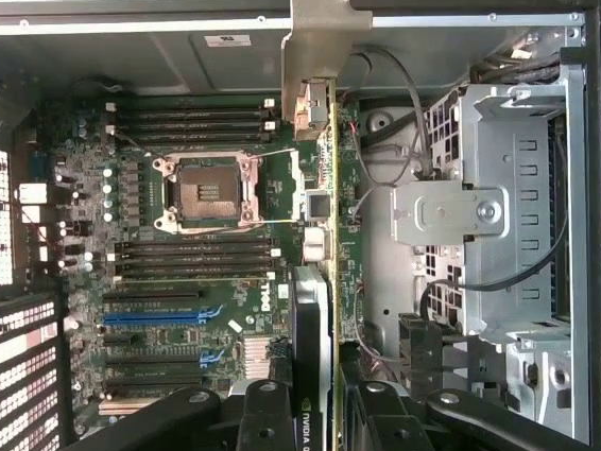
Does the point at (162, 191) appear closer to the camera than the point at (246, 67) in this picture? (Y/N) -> N
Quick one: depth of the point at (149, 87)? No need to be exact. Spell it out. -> thirty-eight centimetres
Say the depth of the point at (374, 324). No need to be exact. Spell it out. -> forty-one centimetres
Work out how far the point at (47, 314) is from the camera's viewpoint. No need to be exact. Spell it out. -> thirty-six centimetres
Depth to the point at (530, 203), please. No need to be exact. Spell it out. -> thirty-three centimetres
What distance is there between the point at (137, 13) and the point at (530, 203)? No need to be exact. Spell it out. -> thirty-one centimetres
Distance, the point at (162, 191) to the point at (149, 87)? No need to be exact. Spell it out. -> ten centimetres
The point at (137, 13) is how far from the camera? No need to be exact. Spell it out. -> twenty-five centimetres
